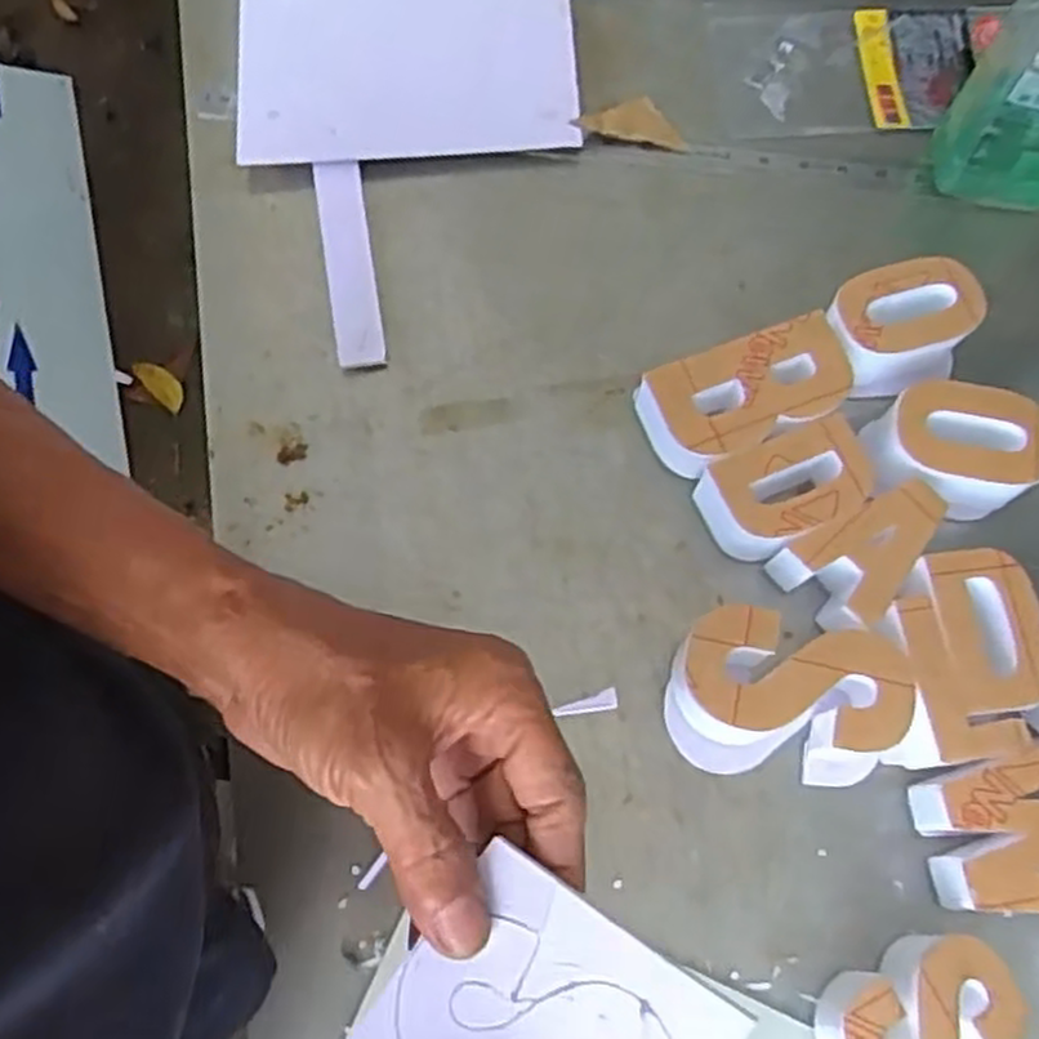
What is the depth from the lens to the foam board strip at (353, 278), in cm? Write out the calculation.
Opposite edges: (334, 163), (364, 369)
Actual size across the view ≈ 12.7 cm
Size in the image = √((364 − 334)² + (369 − 163)²) = 208 px
Focal length ≈ 950 px
Depth = focal length × actual size / size in the image = 950 × 12.7 / 208 = 58.0 cm
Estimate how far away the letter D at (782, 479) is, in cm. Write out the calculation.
Opposite edges: (707, 530), (865, 452)
Actual size across the view ≈ 9.7 cm
Size in the image = √((865 − 707)² + (530 − 452)²) = 176 px
Depth = focal length × actual size / size in the image = 950 × 9.7 / 176 = 52.4 cm
